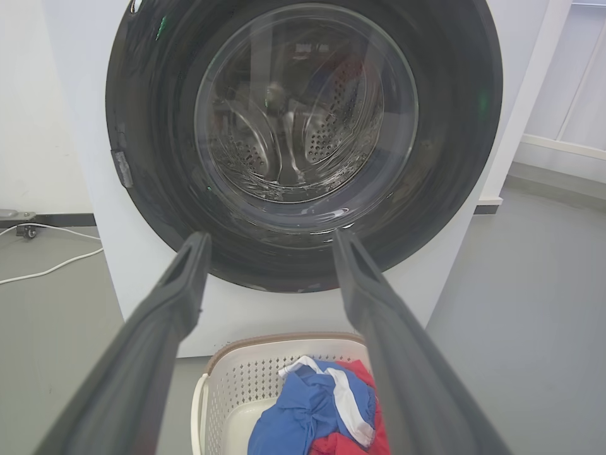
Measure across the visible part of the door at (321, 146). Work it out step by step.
Real size ≈ 47.8 cm
Endpoints: (112, 146), (491, 146)
Size in the image = 491 − 112 = 379 px
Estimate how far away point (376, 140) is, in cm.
47.5
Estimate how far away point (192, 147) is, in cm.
41.7
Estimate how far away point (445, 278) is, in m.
0.595
